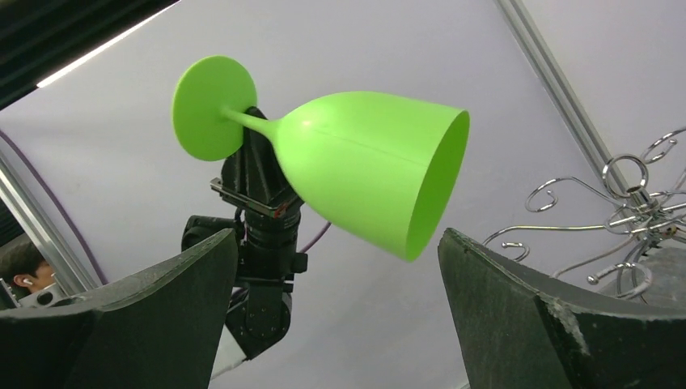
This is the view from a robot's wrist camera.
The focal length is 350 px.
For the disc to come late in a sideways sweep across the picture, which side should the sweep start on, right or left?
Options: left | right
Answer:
right
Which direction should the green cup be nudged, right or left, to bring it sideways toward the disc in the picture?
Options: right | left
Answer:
left
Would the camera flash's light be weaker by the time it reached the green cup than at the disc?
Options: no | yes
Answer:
no
